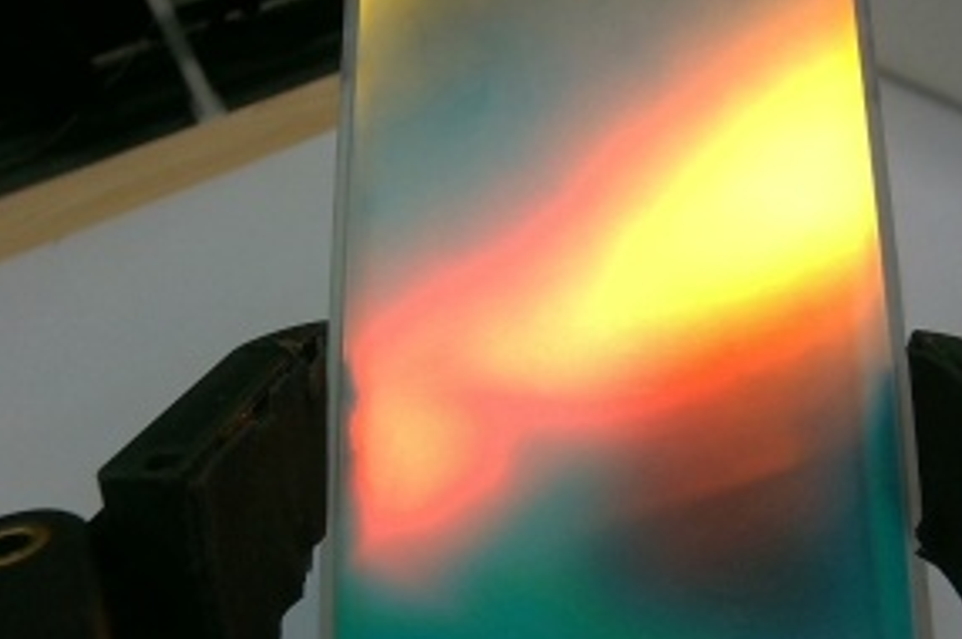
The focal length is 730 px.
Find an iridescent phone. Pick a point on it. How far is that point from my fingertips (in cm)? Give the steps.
Where the fingertips would meet: at (610, 395), depth ≈ 11.4 cm
Iridescent phone: at (610, 361), depth ≈ 8.3 cm
Ahead = object depth − fingertip depth = 8.3 − 11.4 = -3.1 cm
Right of the fingertips ≈ -0.3 cm
Down from the fingertips ≈ -0.6 cm
Distance = √(ahead² + right² + down²) = √((-3.1)² + (-0.3)² + (-0.6)²) = 3.2 cm
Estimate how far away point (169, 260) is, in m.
0.318
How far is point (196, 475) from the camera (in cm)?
6.4
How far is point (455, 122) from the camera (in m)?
0.085
